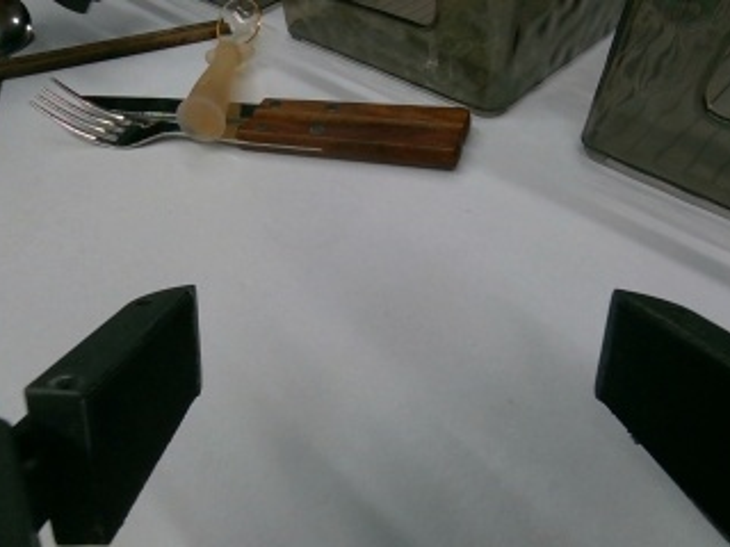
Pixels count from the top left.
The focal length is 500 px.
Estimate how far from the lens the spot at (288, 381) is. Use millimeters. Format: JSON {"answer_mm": 149}
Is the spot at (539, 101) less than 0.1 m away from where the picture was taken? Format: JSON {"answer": false}
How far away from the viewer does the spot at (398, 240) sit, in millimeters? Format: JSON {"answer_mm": 183}
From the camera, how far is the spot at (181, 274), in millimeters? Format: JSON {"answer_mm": 180}
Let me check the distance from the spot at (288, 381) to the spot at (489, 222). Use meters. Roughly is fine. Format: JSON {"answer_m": 0.09}
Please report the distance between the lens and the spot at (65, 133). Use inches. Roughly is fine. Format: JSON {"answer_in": 10}
